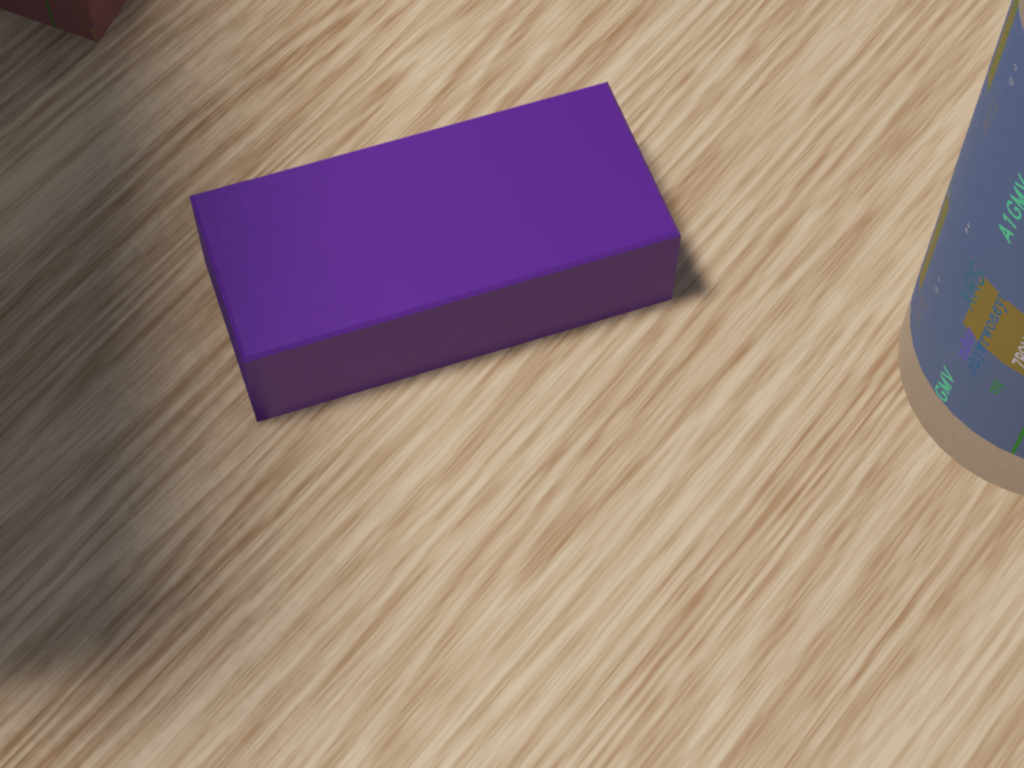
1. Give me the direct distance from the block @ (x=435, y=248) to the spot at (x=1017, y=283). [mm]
125 millimeters.
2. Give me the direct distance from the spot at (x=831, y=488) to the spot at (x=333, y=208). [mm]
125 millimeters.
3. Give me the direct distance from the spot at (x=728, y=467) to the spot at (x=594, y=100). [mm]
89 millimeters.
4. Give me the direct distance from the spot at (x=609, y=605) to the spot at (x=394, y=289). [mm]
81 millimeters.
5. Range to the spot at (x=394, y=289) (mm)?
415 millimeters.
